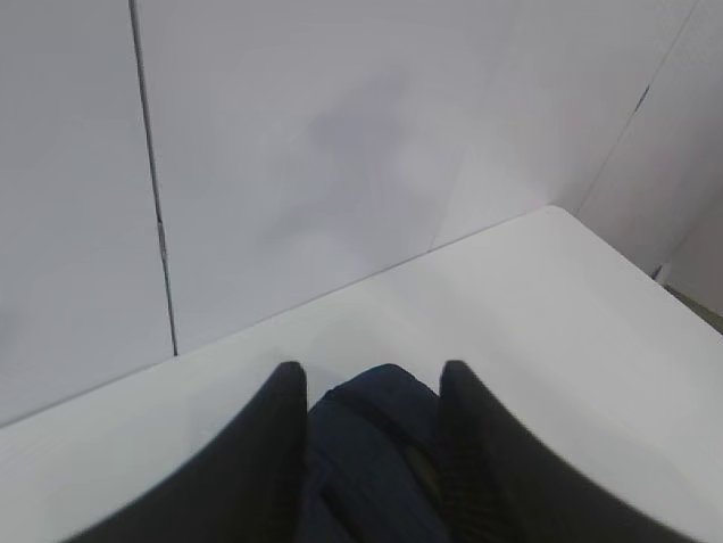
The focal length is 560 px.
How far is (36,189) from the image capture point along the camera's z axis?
398 mm

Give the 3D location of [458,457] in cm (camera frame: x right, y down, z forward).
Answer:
(1.7, 3.2, 9.8)

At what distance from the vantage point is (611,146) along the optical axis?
913 mm

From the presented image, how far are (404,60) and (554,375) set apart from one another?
1.449ft

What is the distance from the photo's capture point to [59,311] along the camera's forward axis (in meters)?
0.499

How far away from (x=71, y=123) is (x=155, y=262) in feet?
0.555

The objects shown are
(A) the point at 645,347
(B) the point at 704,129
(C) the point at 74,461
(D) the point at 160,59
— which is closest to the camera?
(D) the point at 160,59

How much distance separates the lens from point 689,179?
126.5cm

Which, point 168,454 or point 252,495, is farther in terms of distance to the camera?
point 168,454

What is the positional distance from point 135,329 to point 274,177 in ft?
0.705

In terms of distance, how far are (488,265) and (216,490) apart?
0.796m

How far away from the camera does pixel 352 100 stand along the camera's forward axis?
19.94 inches

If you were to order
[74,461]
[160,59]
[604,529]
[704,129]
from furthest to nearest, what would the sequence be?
1. [704,129]
2. [74,461]
3. [160,59]
4. [604,529]

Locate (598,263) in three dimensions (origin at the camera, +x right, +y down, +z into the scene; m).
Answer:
(0.375, -0.013, 0.888)

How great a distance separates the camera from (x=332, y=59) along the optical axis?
458mm

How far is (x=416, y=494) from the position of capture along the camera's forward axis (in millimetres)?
403

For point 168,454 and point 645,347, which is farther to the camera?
point 645,347

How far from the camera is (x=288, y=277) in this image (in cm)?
66.0

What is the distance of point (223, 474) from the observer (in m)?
0.078

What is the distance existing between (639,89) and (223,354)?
0.695 m

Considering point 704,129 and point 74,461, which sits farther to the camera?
point 704,129

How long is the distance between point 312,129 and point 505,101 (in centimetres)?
26.6

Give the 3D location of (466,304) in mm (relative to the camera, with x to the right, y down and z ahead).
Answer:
(146, 46, 780)
